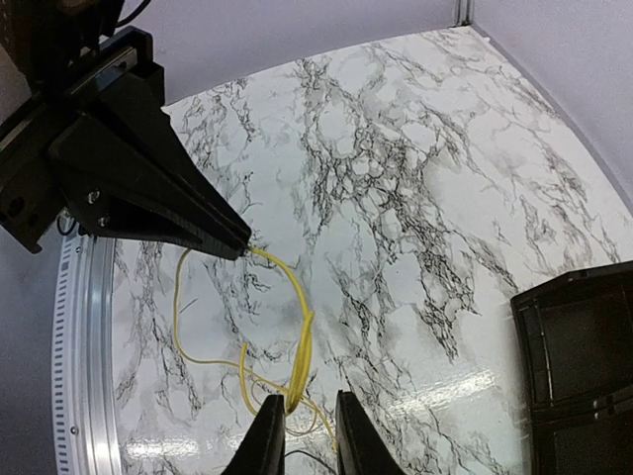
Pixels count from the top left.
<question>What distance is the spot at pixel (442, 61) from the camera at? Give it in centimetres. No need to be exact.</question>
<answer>51 cm</answer>
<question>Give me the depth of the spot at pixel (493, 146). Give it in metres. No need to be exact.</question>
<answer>0.40 m</answer>
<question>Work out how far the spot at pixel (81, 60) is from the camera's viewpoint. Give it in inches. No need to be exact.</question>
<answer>4 in</answer>
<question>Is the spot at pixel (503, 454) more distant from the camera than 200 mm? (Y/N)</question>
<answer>Y</answer>
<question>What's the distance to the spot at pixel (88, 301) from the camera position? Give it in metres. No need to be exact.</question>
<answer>0.41 m</answer>
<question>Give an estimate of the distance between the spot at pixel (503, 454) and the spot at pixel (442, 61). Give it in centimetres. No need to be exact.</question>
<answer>57 cm</answer>
